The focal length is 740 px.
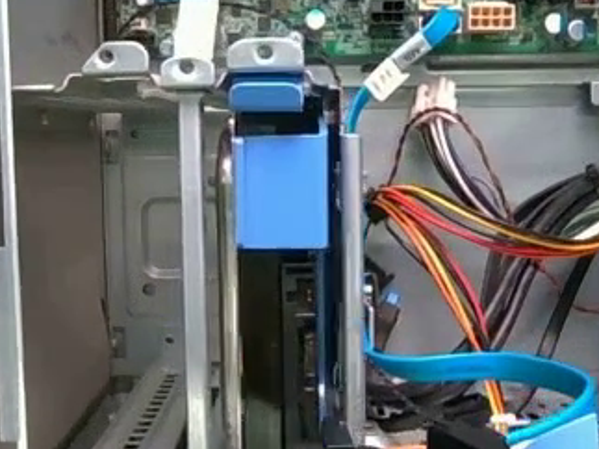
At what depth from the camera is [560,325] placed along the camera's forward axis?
32.3 cm

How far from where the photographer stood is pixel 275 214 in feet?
0.56

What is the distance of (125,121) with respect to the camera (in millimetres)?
323

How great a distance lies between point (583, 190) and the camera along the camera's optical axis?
26.9 centimetres

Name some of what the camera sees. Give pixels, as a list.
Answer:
- adjacent blue data cable [553,375]

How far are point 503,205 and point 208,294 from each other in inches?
6.67

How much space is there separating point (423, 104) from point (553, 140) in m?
0.06

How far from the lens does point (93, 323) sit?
0.30 meters

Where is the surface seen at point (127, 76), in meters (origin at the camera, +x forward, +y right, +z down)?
(0.175, -0.041, -0.035)

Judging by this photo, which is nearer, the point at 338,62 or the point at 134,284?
the point at 338,62

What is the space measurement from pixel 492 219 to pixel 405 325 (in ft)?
0.30

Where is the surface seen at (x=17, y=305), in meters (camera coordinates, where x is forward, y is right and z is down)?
(0.166, -0.064, 0.018)

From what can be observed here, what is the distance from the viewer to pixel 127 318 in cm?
33.3

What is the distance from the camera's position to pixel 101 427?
267 millimetres

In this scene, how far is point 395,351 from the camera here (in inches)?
13.10

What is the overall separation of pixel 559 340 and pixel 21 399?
24.4 cm

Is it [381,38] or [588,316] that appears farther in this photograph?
[588,316]
